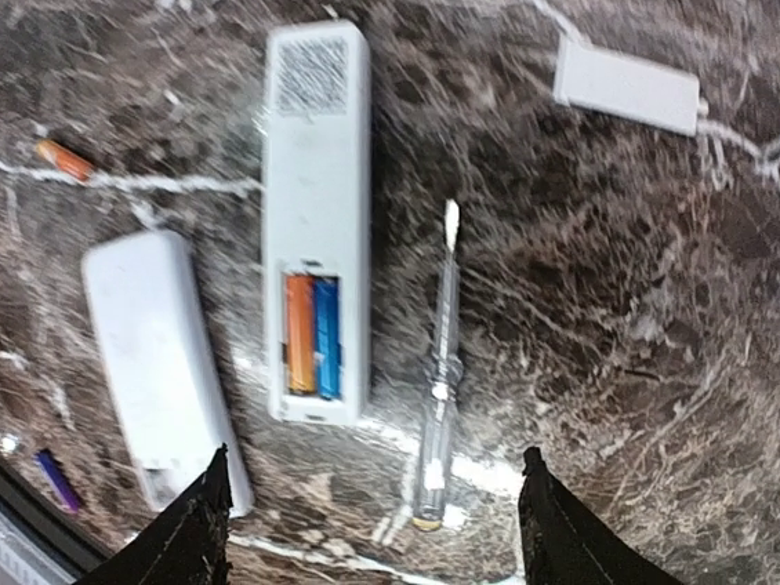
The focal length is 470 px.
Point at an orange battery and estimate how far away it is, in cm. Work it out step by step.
Pixel: (298, 284)
Endpoints: (298, 275), (301, 392)
Size in the image = √((301 - 298)² + (392 - 275)²) = 117 px
Actual size ≈ 4.4 cm
Depth = focal length × actual size / size in the image = 470 × 4.4 / 117 = 17.7 cm
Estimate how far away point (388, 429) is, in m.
0.18
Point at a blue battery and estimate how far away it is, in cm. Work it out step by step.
Pixel: (326, 335)
Endpoints: (325, 279), (328, 397)
Size in the image = √((328 - 325)² + (397 - 279)²) = 118 px
Actual size ≈ 4.4 cm
Depth = focal length × actual size / size in the image = 470 × 4.4 / 118 = 17.5 cm
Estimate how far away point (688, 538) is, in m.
0.16
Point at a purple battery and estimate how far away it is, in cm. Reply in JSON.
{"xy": [54, 473], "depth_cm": 21.6}
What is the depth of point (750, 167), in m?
0.15
